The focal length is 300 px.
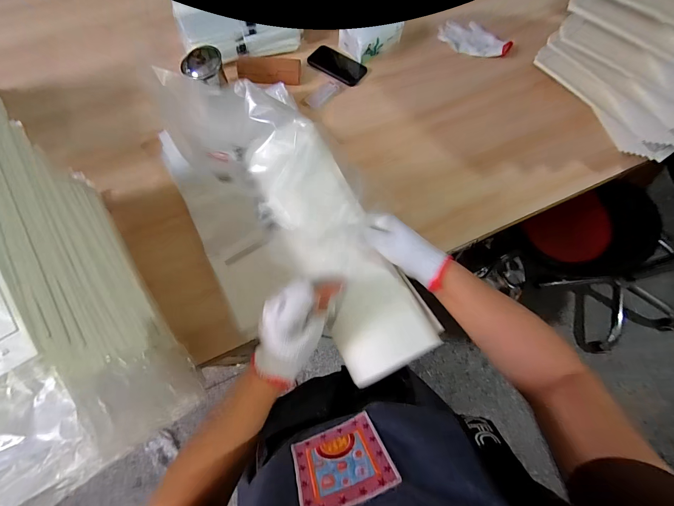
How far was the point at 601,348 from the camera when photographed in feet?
4.48

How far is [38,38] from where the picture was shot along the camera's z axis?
76.9 centimetres

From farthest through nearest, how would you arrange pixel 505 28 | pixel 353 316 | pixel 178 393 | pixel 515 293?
pixel 515 293, pixel 505 28, pixel 178 393, pixel 353 316

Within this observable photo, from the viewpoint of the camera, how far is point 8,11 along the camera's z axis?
2.323ft

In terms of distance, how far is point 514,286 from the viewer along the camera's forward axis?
1.59 meters

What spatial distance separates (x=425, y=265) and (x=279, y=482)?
0.895 ft

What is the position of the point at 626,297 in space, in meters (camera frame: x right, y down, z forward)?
(1.310, 0.203, 1.381)

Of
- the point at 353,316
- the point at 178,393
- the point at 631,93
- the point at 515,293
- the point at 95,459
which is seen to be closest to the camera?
the point at 95,459

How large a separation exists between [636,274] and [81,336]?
5.810 ft

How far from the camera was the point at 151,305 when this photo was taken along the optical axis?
513 mm

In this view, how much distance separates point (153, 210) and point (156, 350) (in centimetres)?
36.3

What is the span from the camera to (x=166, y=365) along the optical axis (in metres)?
0.44

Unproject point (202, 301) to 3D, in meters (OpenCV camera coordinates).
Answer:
(-0.269, 0.097, 0.609)

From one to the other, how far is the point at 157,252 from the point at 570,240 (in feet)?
3.69

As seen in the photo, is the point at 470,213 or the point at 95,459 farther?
the point at 470,213

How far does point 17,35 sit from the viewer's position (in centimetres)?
73.7

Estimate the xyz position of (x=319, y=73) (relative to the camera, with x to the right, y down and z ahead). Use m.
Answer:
(-0.045, -0.461, 0.784)

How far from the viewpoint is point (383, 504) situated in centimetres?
22.9

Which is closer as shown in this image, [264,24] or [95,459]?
[95,459]

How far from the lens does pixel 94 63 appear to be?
864mm

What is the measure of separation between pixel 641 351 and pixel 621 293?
0.41 meters

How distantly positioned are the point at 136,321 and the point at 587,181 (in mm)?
938

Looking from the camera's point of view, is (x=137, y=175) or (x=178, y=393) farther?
(x=137, y=175)
